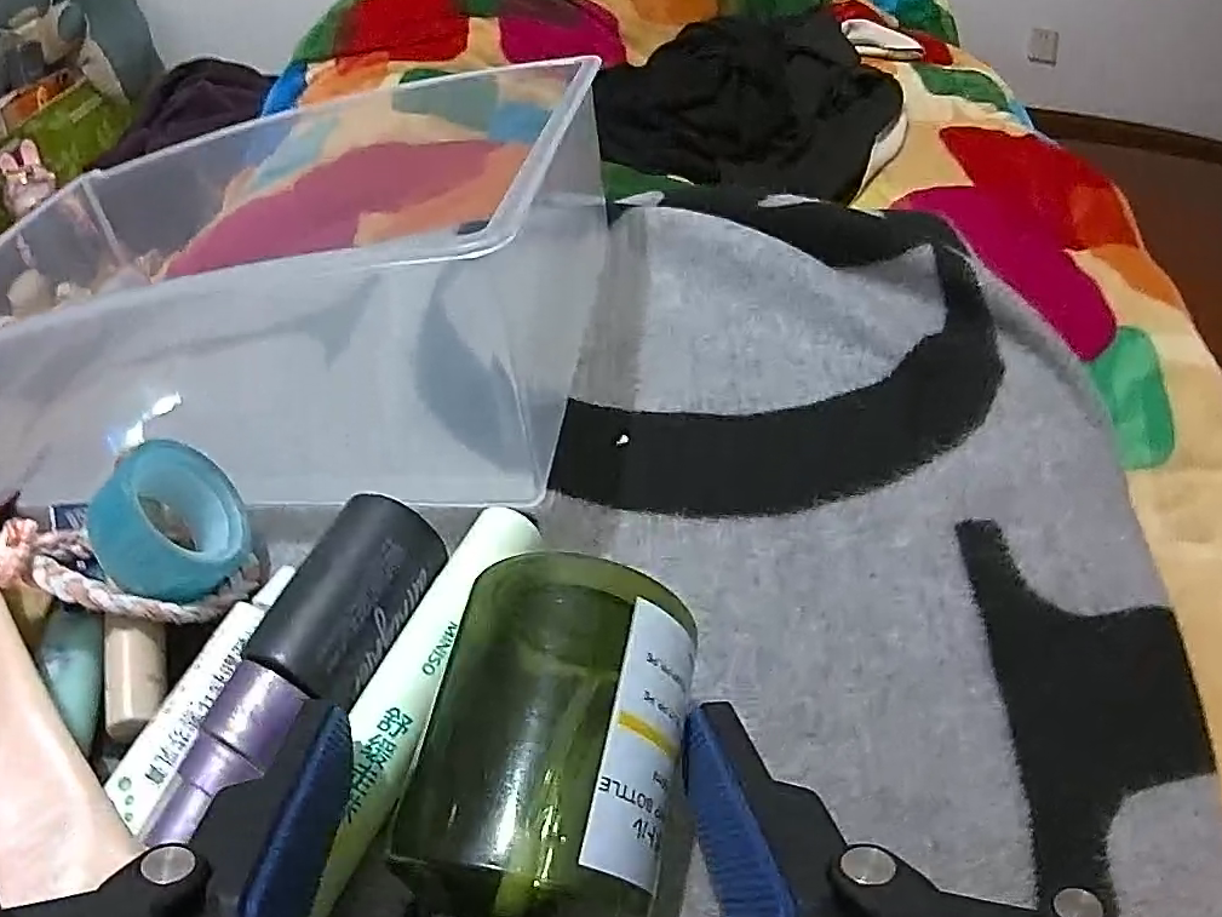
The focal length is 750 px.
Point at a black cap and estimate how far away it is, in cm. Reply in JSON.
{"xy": [360, 582], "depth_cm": 14.5}
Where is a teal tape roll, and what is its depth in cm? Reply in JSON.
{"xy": [165, 473], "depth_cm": 16.5}
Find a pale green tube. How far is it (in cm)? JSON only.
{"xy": [394, 708], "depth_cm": 13.1}
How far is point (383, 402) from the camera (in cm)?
16.3
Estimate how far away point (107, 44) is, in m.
1.318
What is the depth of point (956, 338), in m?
0.188
